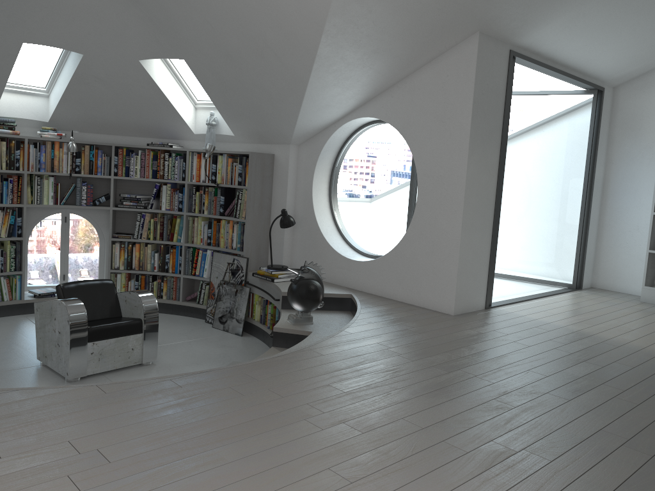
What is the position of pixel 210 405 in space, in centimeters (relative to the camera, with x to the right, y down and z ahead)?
(-57, 86, 275)

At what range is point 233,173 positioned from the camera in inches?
260

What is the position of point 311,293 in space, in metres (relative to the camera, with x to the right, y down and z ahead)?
(-0.14, 0.57, 4.92)

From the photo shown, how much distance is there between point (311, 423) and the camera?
2.63 meters

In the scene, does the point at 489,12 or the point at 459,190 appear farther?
the point at 459,190

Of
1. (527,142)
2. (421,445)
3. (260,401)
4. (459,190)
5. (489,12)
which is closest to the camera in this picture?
(421,445)

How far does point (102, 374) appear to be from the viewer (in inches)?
193

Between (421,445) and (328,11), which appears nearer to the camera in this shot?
(421,445)

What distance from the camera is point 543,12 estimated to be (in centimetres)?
471

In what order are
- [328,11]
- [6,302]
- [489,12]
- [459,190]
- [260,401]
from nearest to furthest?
[260,401] → [328,11] → [489,12] → [459,190] → [6,302]

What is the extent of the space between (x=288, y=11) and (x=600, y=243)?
493 centimetres

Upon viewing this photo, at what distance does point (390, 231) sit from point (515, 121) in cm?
1802

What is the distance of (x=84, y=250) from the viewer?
1230 inches

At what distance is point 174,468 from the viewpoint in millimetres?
2154

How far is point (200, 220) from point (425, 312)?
124 inches

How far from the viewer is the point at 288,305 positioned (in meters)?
5.53

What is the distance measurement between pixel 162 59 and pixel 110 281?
2.56 metres

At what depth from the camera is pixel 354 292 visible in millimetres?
5723

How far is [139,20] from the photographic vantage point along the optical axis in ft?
17.9

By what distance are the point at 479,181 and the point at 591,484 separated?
3159 mm

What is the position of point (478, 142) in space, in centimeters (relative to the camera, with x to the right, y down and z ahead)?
(133, -75, 497)

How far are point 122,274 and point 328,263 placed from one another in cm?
271

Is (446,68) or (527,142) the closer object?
(446,68)
